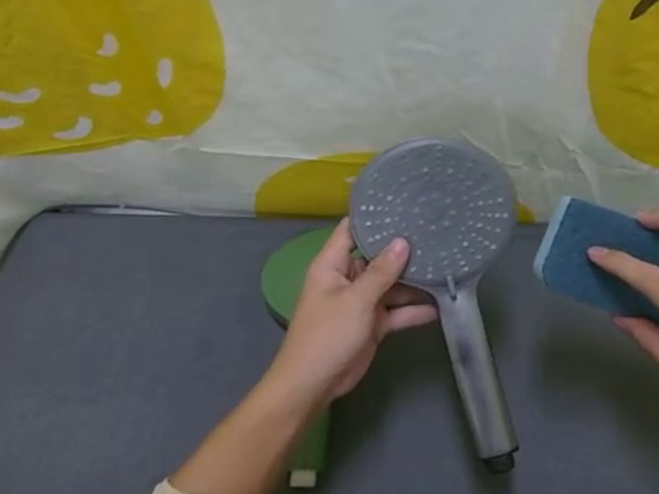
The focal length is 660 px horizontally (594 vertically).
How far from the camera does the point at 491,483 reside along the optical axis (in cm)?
53.7

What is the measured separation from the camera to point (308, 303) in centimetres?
44.0

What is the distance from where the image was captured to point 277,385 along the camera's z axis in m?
0.422

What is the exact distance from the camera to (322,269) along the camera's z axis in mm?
457

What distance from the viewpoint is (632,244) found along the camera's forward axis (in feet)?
1.305

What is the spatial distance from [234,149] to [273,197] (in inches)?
3.61

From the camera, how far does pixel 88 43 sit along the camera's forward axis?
1.889 ft

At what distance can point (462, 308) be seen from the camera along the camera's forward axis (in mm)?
464

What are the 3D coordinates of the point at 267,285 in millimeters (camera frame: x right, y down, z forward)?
(-55, 39, 647)

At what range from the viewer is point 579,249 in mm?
402

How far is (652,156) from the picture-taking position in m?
0.547

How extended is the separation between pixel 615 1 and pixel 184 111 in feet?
1.282

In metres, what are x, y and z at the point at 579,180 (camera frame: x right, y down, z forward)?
(0.231, -0.067, 0.584)

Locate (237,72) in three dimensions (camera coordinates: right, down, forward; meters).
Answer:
(-0.076, -0.162, 0.555)
